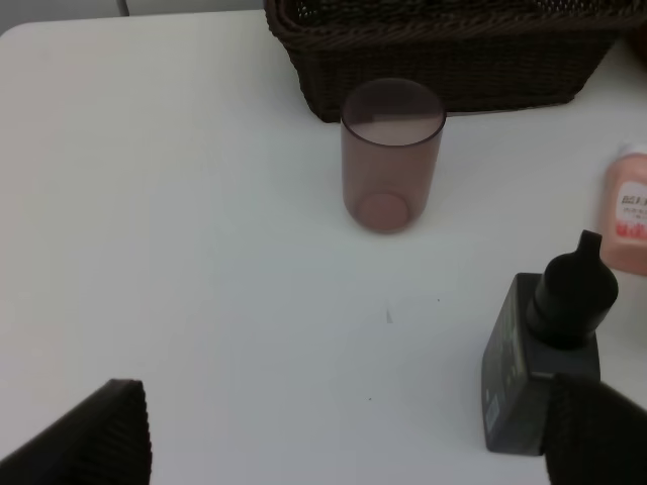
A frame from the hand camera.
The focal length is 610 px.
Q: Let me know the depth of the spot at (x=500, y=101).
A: ~515mm
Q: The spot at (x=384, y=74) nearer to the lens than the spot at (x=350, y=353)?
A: no
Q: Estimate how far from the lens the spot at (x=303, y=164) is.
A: ~489mm
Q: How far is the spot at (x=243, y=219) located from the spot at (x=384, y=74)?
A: ~156mm
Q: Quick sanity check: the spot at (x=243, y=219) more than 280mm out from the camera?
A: yes
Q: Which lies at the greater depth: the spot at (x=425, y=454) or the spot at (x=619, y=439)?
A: the spot at (x=425, y=454)
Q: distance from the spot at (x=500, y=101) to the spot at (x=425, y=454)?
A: ~307mm
